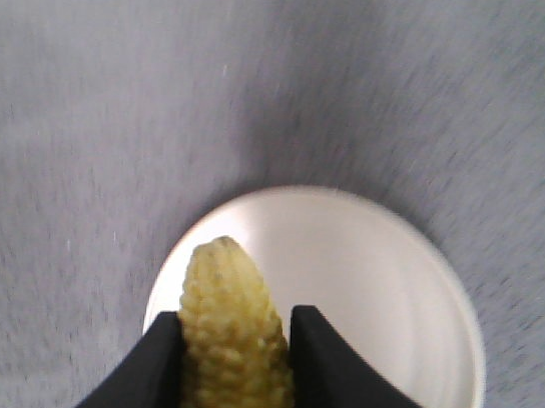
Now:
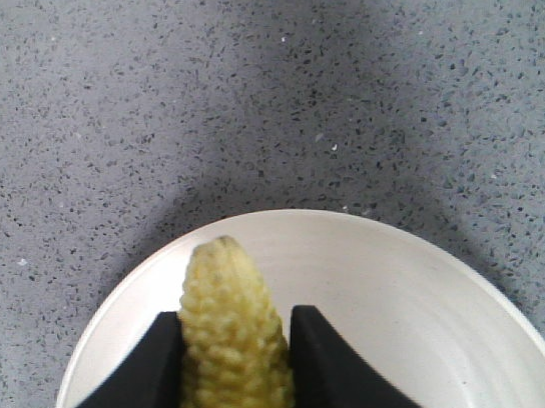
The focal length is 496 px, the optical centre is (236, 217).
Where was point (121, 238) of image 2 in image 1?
[181, 205]
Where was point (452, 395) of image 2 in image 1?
[392, 284]
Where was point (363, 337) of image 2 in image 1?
[337, 254]
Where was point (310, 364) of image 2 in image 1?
on the gripper
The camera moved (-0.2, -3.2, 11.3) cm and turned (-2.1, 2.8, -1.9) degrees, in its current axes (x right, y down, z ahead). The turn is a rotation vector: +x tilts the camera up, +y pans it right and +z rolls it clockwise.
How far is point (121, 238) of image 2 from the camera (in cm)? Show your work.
In image 1: (181, 205)
Lens distortion: small
Corrected for the turn = (181, 205) rotated by (2.1, -2.8, 1.9) degrees = (157, 184)
Parallax in y = 184 - 238 = -54 px
Pixels from centre = 184 - 217 = -33 px
Depth = (focal length * move down - pixels from centre * move ahead) / parallax = (496 * (-3.2) - (-33) * 11.3) / (-54) = (-1587.2 - (-372.9)) / (-54) = -1214.3 / (-54) = 22.5 cm
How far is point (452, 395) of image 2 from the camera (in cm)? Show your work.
In image 1: (392, 284)
Lens distortion: small
Corrected for the turn = (392, 284) rotated by (2.1, -2.8, 1.9) degrees = (363, 269)
Parallax in y = 269 - 395 = -126 px
Pixels from centre = 269 - 217 = 52 px
Depth = (focal length * move down - pixels from centre * move ahead) / parallax = (496 * (-3.2) - 52 * 11.3) / (-126) = (-1587.2 - 587.6) / (-126) = -2174.8 / (-126) = 17.3 cm
